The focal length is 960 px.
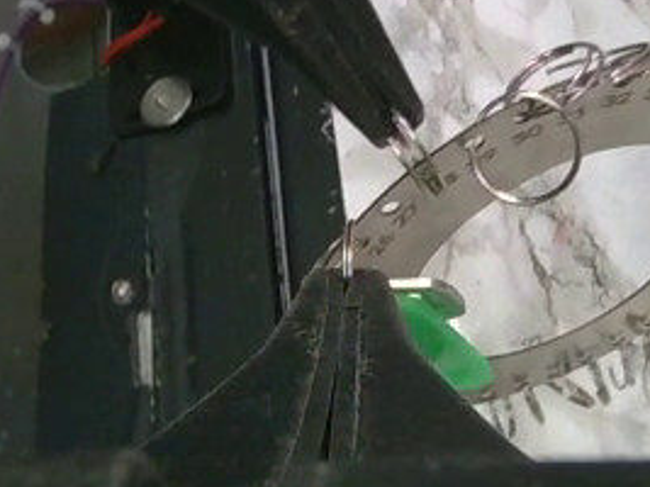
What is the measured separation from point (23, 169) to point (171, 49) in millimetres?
105

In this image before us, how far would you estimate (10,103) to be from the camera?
55.4 centimetres

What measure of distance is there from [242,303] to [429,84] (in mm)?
131

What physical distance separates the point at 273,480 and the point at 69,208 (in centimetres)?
44.6

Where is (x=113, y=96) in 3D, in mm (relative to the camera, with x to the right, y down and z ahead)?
(-113, -79, 514)

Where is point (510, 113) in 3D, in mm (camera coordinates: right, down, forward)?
(37, -26, 189)

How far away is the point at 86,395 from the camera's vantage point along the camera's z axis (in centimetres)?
44.9

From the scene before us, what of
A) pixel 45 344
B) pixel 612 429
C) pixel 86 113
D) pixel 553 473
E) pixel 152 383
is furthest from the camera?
pixel 86 113

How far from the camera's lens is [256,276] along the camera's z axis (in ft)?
1.434

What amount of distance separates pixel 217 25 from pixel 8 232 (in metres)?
0.154

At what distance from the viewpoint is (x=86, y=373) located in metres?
0.454

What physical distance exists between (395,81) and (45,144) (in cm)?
38.7

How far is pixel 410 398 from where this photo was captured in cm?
9.4

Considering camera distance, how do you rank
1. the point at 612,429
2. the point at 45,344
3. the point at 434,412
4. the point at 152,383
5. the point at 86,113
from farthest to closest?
the point at 86,113
the point at 45,344
the point at 152,383
the point at 612,429
the point at 434,412

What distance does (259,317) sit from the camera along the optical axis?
0.428 m

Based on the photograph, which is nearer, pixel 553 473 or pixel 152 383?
pixel 553 473

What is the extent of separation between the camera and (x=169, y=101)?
1.615 ft

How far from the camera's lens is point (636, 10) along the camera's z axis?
40.5 cm

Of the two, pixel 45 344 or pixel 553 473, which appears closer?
pixel 553 473

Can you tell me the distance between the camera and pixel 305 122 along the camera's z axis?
464 mm

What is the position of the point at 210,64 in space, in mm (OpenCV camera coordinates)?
(-58, -92, 491)

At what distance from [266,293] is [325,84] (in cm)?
25.9

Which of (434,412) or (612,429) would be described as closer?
(434,412)
